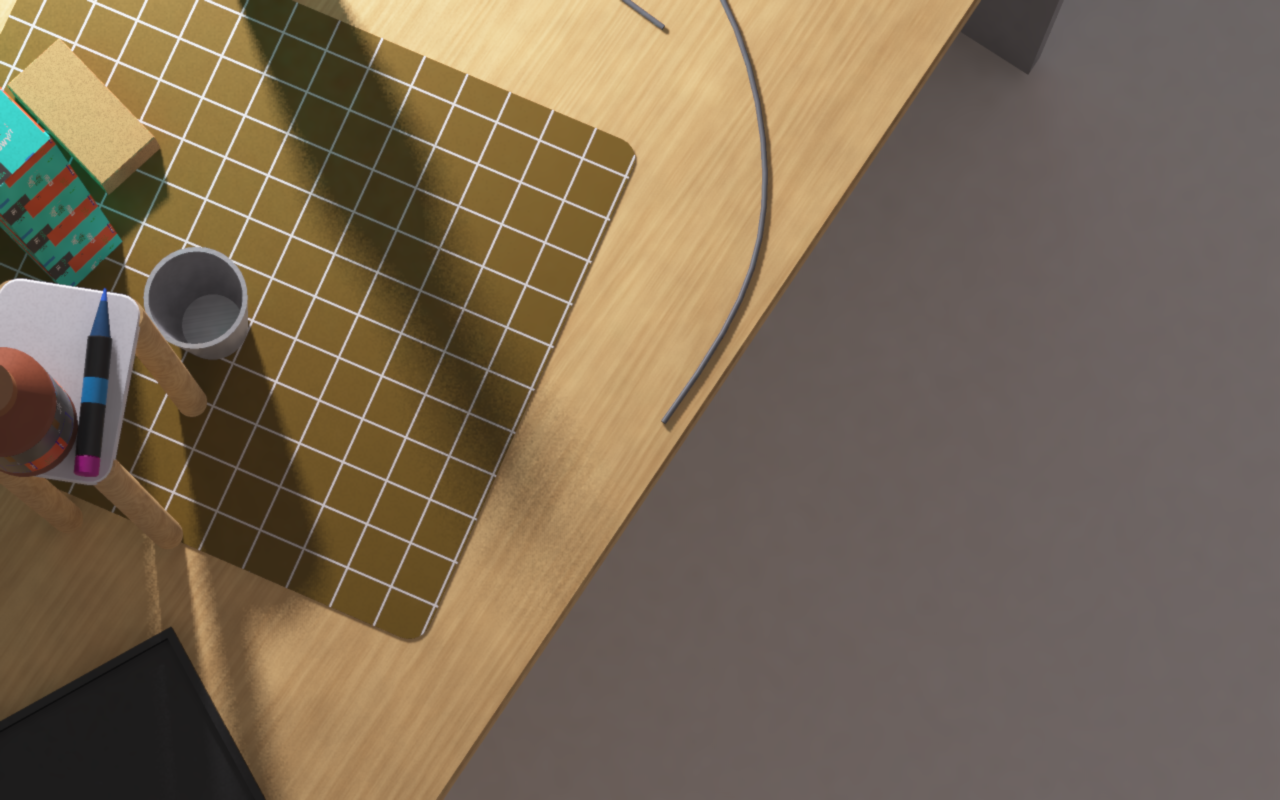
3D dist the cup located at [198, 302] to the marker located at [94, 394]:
33 centimetres
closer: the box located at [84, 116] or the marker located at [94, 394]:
the marker
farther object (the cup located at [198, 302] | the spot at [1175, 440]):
the spot at [1175, 440]
